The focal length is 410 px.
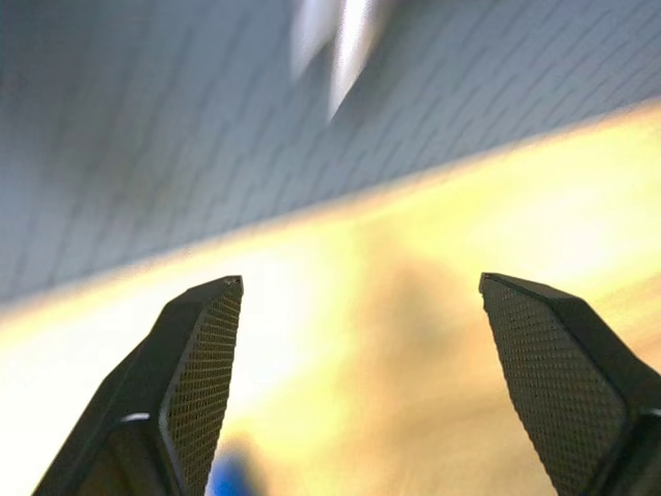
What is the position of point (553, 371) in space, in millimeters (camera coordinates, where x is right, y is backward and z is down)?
(41, -74, 22)

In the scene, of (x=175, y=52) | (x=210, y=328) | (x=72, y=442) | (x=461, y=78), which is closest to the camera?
(x=72, y=442)

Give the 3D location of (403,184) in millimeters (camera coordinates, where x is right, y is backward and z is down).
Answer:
(47, -265, -42)

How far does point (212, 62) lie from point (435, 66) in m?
0.109

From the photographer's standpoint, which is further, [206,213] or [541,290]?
[206,213]

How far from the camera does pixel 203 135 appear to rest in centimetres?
20.8

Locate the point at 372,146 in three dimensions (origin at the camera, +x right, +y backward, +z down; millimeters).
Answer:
(25, -240, -61)

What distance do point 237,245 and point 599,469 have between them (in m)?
0.220

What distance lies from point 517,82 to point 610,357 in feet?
0.676

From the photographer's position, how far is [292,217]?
259 millimetres

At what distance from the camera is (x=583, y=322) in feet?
0.236

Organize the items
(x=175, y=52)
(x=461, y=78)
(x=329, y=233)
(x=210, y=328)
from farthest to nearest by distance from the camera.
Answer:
(x=329, y=233) > (x=461, y=78) > (x=175, y=52) > (x=210, y=328)

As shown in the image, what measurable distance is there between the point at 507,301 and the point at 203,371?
0.219ft

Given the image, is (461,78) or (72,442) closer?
(72,442)

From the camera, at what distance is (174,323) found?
7.3 centimetres

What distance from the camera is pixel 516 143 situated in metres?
0.268

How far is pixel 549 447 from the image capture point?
0.073m

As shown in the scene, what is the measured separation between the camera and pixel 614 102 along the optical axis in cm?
26.1

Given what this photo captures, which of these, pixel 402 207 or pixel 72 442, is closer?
pixel 72 442

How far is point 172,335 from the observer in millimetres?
71

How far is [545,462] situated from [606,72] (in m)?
0.251

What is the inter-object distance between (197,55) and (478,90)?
0.149 meters

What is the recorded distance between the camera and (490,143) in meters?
0.261
